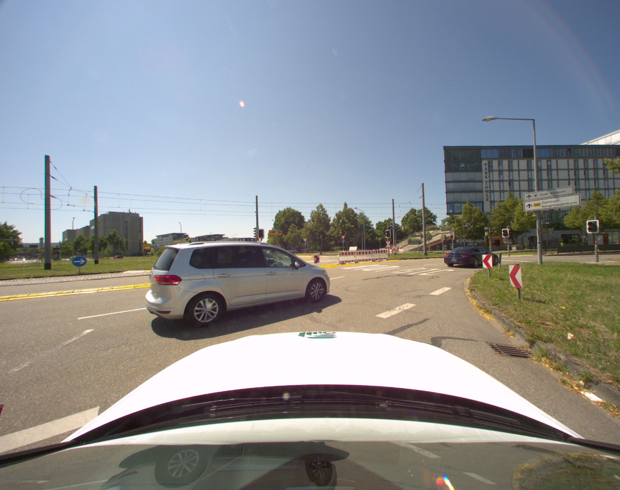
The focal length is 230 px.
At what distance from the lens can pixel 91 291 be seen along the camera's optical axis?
8.09m

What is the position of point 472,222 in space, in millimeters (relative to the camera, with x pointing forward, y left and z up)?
(51402, -35080, 4608)

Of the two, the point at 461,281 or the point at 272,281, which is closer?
the point at 272,281

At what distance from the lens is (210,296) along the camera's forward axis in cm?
462

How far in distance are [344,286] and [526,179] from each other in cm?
8411

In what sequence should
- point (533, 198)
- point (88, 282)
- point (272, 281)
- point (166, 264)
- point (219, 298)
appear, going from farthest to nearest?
point (533, 198) → point (88, 282) → point (272, 281) → point (219, 298) → point (166, 264)

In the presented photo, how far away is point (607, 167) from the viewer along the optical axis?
17.2 metres

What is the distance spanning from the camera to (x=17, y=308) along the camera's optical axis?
5984 millimetres

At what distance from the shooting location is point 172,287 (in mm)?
4126

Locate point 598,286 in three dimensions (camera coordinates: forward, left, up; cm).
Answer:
(704, -863, -128)

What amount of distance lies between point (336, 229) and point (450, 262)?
41296 millimetres

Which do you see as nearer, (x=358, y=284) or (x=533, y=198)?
(x=358, y=284)

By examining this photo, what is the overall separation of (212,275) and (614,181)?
110 metres

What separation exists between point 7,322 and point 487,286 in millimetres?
11721

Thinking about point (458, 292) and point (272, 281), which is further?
point (458, 292)

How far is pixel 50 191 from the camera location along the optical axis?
1794 cm

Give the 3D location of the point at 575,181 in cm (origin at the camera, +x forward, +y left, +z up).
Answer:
(6623, -7466, 1748)

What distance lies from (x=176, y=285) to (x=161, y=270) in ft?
1.19

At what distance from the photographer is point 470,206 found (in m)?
51.0

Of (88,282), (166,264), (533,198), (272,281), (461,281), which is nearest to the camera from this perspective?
(166,264)

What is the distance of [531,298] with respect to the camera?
17.5 feet

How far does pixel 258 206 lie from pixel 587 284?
30.9 meters

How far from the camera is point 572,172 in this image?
66268 mm
